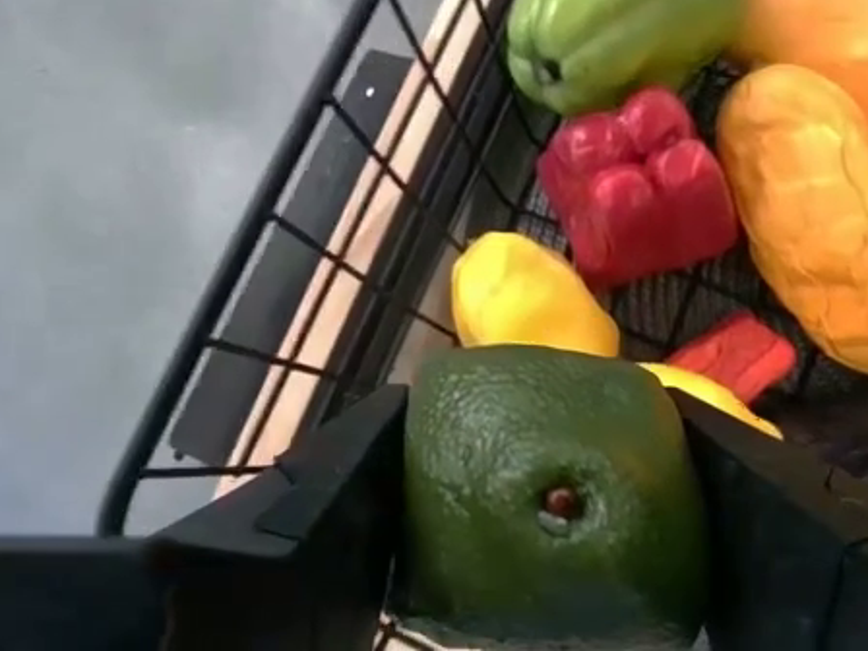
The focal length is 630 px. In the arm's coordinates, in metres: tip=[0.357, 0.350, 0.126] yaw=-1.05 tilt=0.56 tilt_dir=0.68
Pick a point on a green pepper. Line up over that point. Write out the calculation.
Green pepper: pixel (624, 20)
Where the gripper would land: (542, 417)
Error right in the image ~ 0.025 m
Error up in the image ~ 0.115 m
Image right, in the arm's axes = (cos(yaw), sin(yaw)) = (cos(-1.05), sin(-1.05)) = (0.498, -0.867)
Image up, in the arm's axes = (-sin(yaw), cos(yaw)) = (0.867, 0.498)
Move = error right * image right + error up * image up = 0.025 * (0.498, -0.867) + 0.115 * (0.867, 0.498) = (0.112, 0.036) m
Goal = tip + move = (0.357, 0.350) + (0.112, 0.036) = (0.469, 0.386) m
Length of the move = sqrt(0.112**2 + 0.036**2) = 0.118 m
Lined up already (within 0.02 m)? 0.118 >= 0.02, so no
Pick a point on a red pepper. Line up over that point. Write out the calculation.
Red pepper: pixel (628, 169)
Where the gripper would land: (542, 417)
Error right in the image ~ 0.026 m
Error up in the image ~ 0.073 m
Image right, in the arm's axes = (cos(yaw), sin(yaw)) = (cos(-1.05), sin(-1.05)) = (0.498, -0.867)
Image up, in the arm's axes = (-sin(yaw), cos(yaw)) = (0.867, 0.498)
Move = error right * image right + error up * image up = 0.026 * (0.498, -0.867) + 0.073 * (0.867, 0.498) = (0.076, 0.014) m
Goal = tip + move = (0.357, 0.350) + (0.076, 0.014) = (0.433, 0.364) m
Length of the move = sqrt(0.076**2 + 0.014**2) = 0.077 m
Lined up already (within 0.02 m)? 0.077 >= 0.02, so no
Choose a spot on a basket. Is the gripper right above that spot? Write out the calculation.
Basket: pixel (229, 405)
Where the gripper would land: (542, 417)
Error right in the image ~ -0.125 m
Error up in the image ~ 0.009 m
Image right, in the arm's axes = (cos(yaw), sin(yaw)) = (cos(-1.05), sin(-1.05)) = (0.498, -0.867)
Image up, in the arm's axes = (-sin(yaw), cos(yaw)) = (0.867, 0.498)
Move = error right * image right + error up * image up = -0.125 * (0.498, -0.867) + 0.009 * (0.867, 0.498) = (-0.054, 0.113) m
Goal = tip + move = (0.357, 0.350) + (-0.054, 0.113) = (0.303, 0.463) m
Length of the move = sqrt((-0.054)**2 + 0.113**2) = 0.125 m
Lined up (within 0.02 m)? 0.125 >= 0.02, so no
